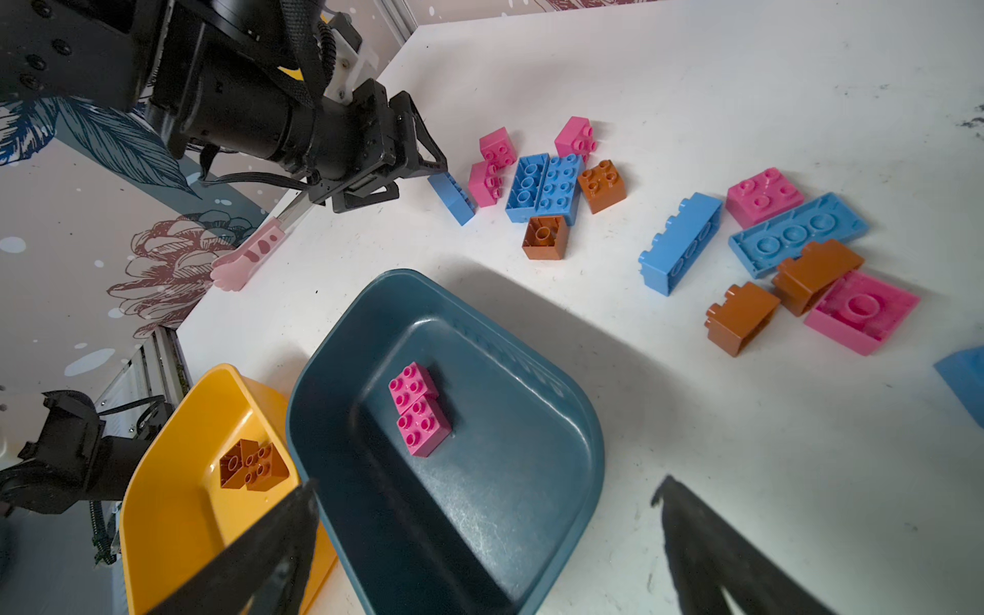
Q1. When a scanner sweeps this picture from top to bottom, does it reach the pink brick at x=862, y=308 later than the light blue brick at x=531, y=167? Return JSON.
A1. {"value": "yes"}

Q2. If someone said the light blue brick at x=531, y=167 is nearer the camera than the pink brick at x=862, y=308, would they be wrong or right? Return JSON.
A2. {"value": "wrong"}

Q3. Suppose the light blue brick at x=531, y=167 and the pink brick at x=862, y=308 swapped spots. In the image, which side of the pink brick at x=862, y=308 would the light blue brick at x=531, y=167 then be on: right or left? Return JSON.
A3. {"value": "right"}

Q4. Which direction, right or left, is a sideways-moving arm going if it passes over the light blue brick at x=531, y=167 before the pink brick at x=862, y=308? Return JSON.
A4. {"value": "right"}

